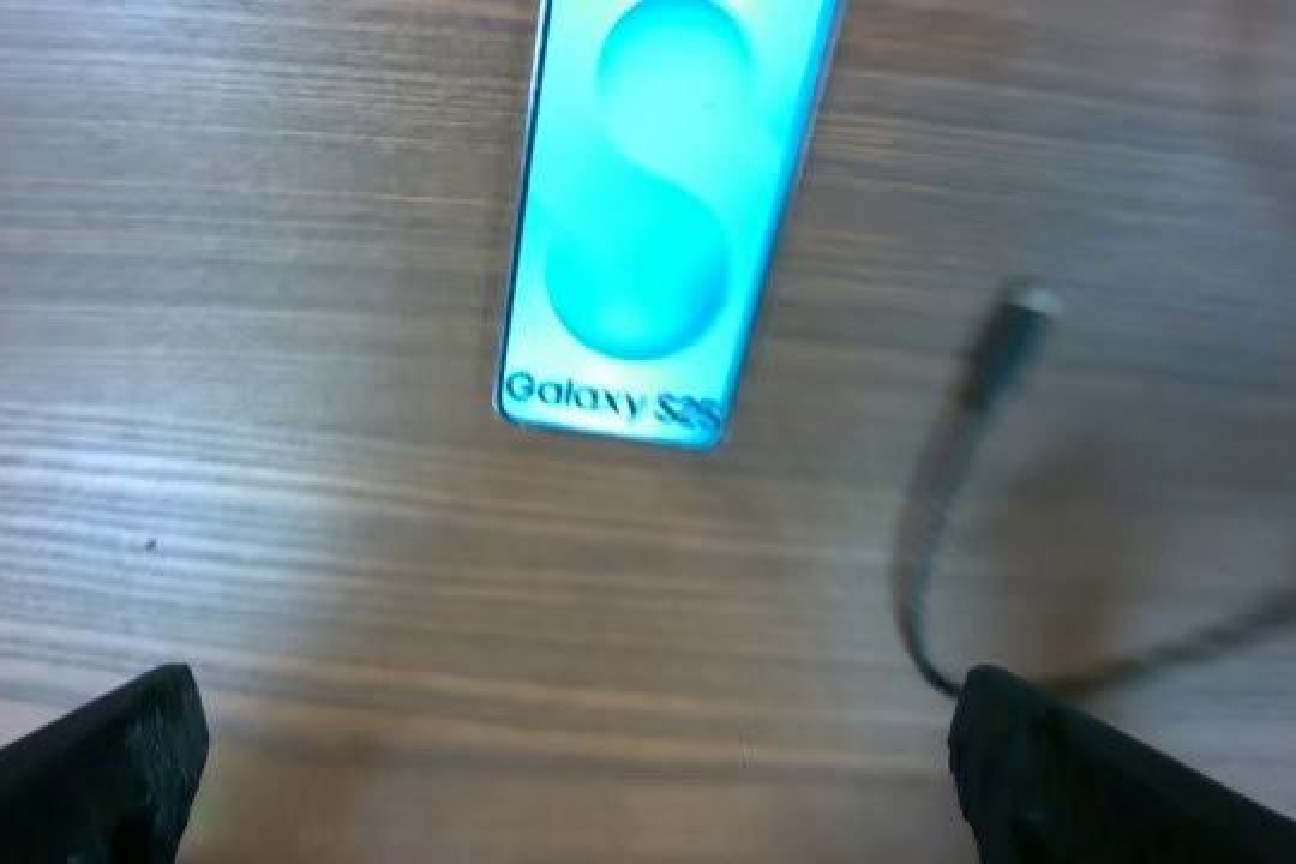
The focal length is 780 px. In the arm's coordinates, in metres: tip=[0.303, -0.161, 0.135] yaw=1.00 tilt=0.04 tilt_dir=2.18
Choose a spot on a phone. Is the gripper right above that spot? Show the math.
Phone: pixel (673, 80)
Spot straight below the gripper: (578, 352)
Gap right in the image ≈ 0.023 m
Gap up in the image ≈ 0.071 m
Image right, in the arm's axes = (cos(yaw), sin(yaw)) = (cos(1.00), sin(1.00)) = (0.540, 0.841)
Image up, in the arm's axes = (-sin(yaw), cos(yaw)) = (-0.841, 0.540)
Move = gap right · image right + gap up · image up = 0.023 · (0.540, 0.841) + 0.071 · (-0.841, 0.540) = (-0.047, 0.058) m
New position = tip + move = (0.303, -0.161) + (-0.047, 0.058) = (0.256, -0.103) m
Length of the move = √((-0.047)² + 0.058²) = 0.075 m
Lined up (within 0.02 m)? 0.075 ≥ 0.02, so no
